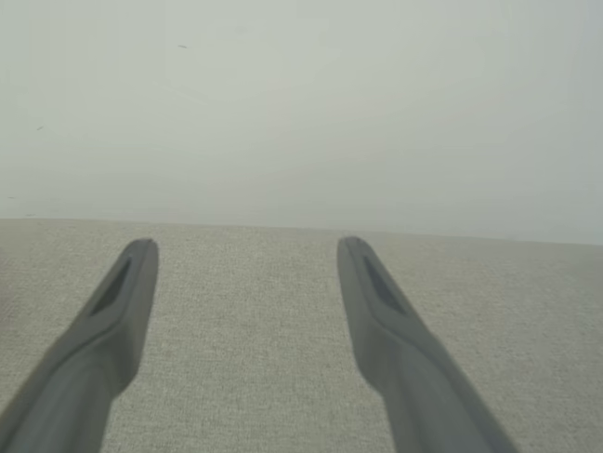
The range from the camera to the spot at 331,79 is 61 centimeters.
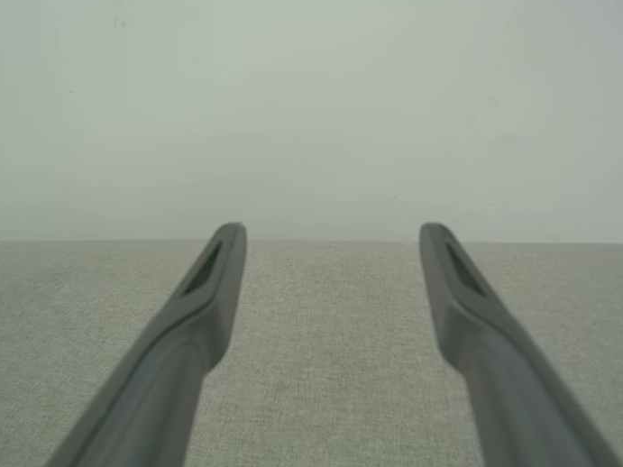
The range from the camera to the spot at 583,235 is 64 centimeters.
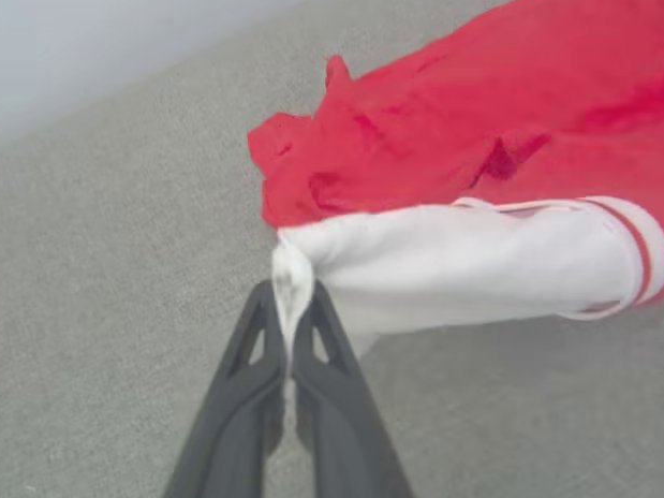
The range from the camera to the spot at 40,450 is 27 centimeters.
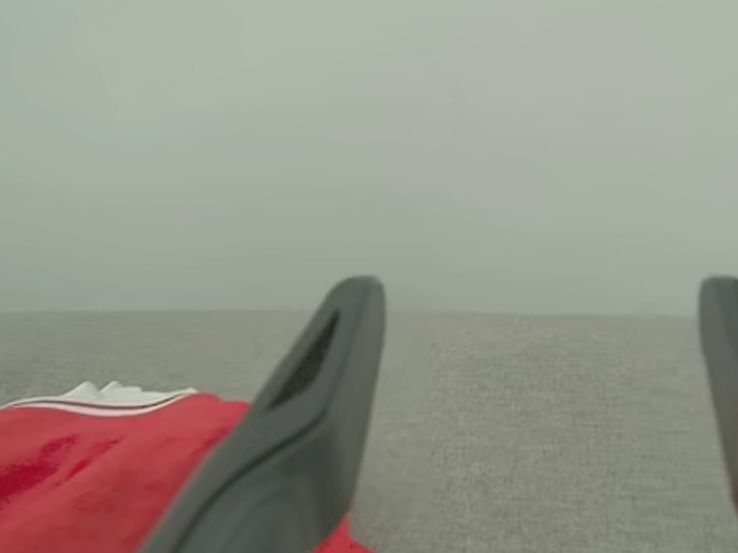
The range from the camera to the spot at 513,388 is 41 centimeters.
